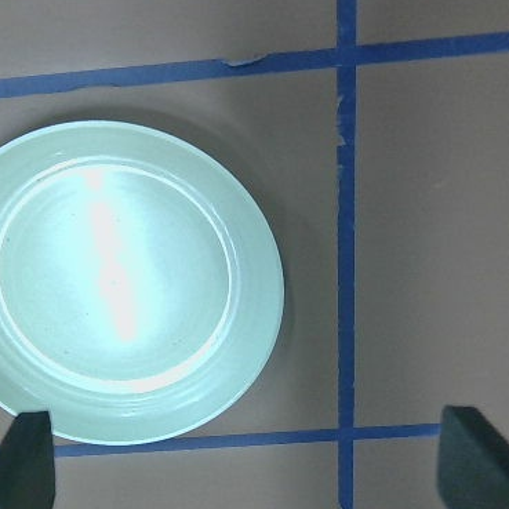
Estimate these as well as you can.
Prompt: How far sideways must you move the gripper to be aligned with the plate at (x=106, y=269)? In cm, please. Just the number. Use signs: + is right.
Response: -7.0

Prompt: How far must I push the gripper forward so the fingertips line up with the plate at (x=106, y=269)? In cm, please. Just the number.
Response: 21.8

